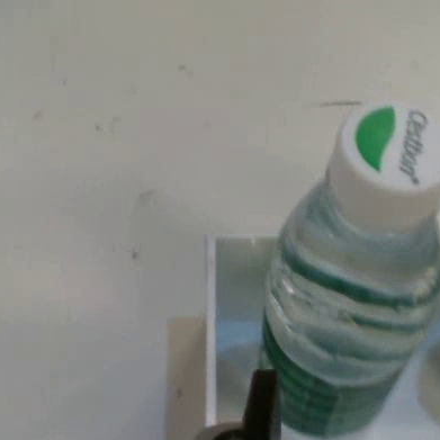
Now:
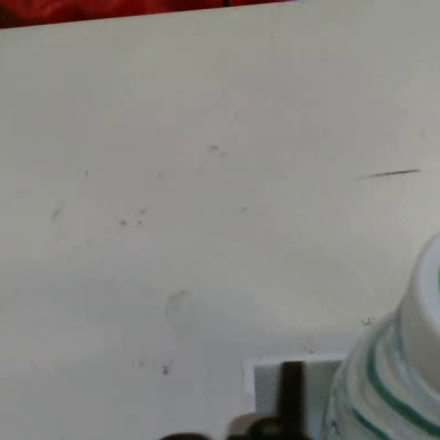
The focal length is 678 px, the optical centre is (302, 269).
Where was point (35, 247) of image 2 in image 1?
[16, 143]
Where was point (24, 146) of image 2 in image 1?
[4, 53]
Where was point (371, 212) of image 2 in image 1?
[318, 135]
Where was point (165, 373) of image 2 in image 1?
[134, 258]
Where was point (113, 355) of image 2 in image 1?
[87, 239]
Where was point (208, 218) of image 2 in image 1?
[174, 130]
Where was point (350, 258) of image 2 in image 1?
[297, 173]
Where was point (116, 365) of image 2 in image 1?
[90, 248]
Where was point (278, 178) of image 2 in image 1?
[238, 100]
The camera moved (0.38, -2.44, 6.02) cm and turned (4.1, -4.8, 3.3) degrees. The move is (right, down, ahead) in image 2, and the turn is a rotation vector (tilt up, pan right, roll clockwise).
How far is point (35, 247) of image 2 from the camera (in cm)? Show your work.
Match in image 1: (16, 143)
Lens distortion: small
Without the rotation = (16, 143) rotated by (-4.1, 4.8, -3.3) degrees = (78, 210)
Disparity in x = 78 - 35 = 43 px
Pixels from centre = 78 - 302 = -224 px
Depth = (focal length × move right - pixels from centre × move ahead) / disparity = (678 × 0.38 - (-224) × 6.02) / 43 = (257.64 - (-1348.48)) / 43 = 1606.12 / 43 = 37.4 cm
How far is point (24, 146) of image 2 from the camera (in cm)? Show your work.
Match in image 1: (4, 53)
Lens distortion: small
Without the rotation = (4, 53) rotated by (-4.1, 4.8, -3.3) degrees = (64, 126)
Disparity in x = 64 - 24 = 40 px
Pixels from centre = 64 - 302 = -238 px
Depth = (focal length × move right - pixels from centre × move ahead) / disparity = (678 × 0.38 - (-238) × 6.02) / 40 = (257.64 - (-1432.76)) / 40 = 1690.4 / 40 = 42.3 cm
